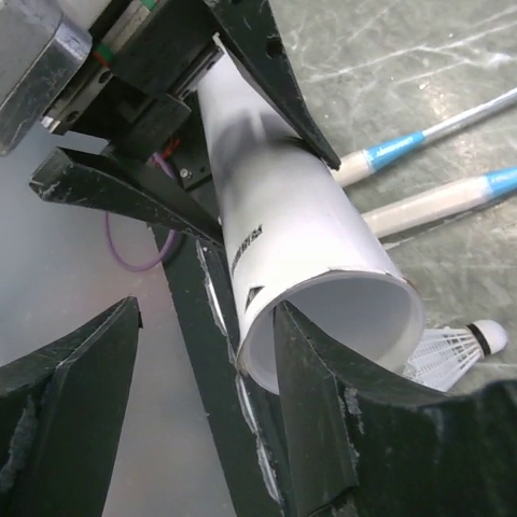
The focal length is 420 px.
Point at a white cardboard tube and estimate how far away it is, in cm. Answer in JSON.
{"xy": [301, 247], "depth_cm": 15.0}
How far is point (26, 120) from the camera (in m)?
0.113
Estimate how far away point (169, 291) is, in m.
0.498
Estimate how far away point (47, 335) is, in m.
0.598
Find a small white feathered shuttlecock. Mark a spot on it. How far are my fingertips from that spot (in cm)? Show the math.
Where the fingertips would meet: pixel (203, 309), depth ≈ 14.9 cm
Small white feathered shuttlecock: pixel (446, 352), depth ≈ 31.4 cm
Forward = object depth − fingertip depth = 31.4 − 14.9 = 16.5 cm
Right of the fingertips ≈ 17.5 cm
Down from the fingertips ≈ 5.4 cm
Straight-line distance = √(forward² + right² + down²) = √(16.5² + 17.5² + 5.4²) = 24.7 cm
